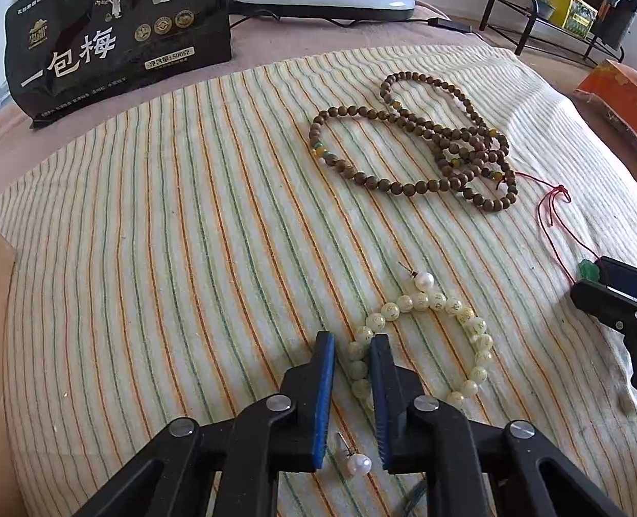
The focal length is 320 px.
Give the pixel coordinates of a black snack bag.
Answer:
(114, 33)

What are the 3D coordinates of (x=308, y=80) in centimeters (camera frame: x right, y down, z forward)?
(-1.0, -13.2, 20.8)

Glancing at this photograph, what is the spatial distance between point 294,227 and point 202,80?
0.18 m

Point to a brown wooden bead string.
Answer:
(420, 146)

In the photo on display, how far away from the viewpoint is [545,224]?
0.509ft

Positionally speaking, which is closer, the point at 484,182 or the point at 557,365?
the point at 557,365

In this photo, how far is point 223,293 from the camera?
5.04 inches

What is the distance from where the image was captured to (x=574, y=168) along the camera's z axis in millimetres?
188

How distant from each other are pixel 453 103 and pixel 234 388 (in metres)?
0.24

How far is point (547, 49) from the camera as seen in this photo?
1.34 m

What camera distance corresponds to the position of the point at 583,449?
3.58 inches

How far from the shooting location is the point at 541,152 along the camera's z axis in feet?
0.63

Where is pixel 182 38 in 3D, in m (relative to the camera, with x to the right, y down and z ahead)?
(-0.122, -0.187, 0.204)

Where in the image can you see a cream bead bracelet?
(471,329)

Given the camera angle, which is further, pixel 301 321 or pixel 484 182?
pixel 484 182

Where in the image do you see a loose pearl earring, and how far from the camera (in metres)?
(359, 465), 0.095 metres

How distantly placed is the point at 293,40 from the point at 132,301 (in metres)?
0.28

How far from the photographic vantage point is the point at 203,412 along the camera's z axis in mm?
104

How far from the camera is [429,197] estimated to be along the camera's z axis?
15.7 cm

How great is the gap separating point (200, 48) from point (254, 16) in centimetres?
13.8

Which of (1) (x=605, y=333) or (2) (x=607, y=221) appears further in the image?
(2) (x=607, y=221)
